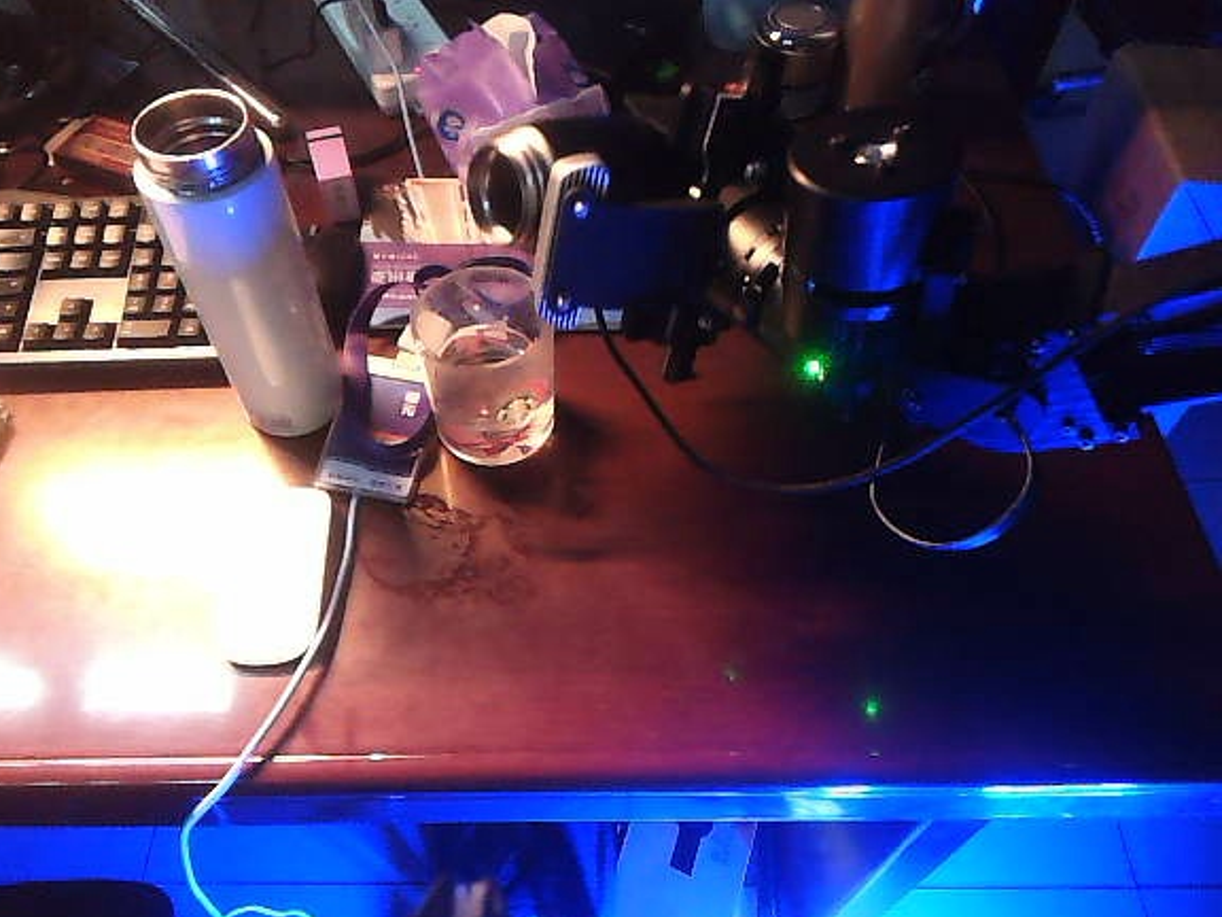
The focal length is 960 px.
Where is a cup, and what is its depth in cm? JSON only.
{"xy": [489, 372], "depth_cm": 51.1}
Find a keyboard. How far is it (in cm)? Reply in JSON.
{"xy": [13, 285], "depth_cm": 63.8}
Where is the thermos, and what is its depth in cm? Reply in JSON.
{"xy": [251, 274], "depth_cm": 49.1}
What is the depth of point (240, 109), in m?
0.461
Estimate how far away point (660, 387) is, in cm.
61.3
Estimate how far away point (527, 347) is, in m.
0.512
